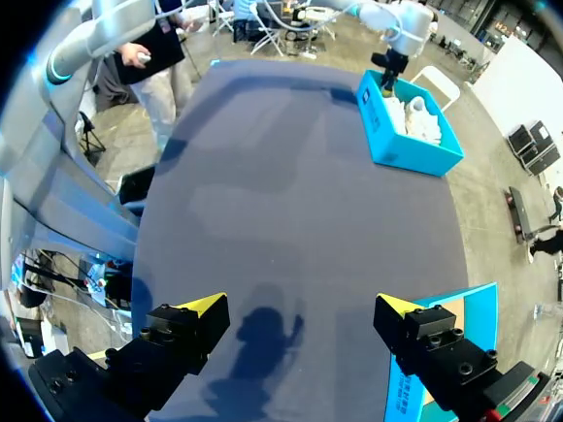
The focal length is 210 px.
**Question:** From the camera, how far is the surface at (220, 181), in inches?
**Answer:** About 20.0 inches

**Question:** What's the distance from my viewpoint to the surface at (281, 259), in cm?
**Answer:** About 44.0 centimeters

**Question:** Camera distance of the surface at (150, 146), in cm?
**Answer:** About 147.5 centimeters

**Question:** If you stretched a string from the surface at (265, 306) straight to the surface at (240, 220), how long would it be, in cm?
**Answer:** About 20.1 centimeters

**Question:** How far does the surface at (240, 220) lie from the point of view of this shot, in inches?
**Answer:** About 18.5 inches

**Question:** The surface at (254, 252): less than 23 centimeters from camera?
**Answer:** No

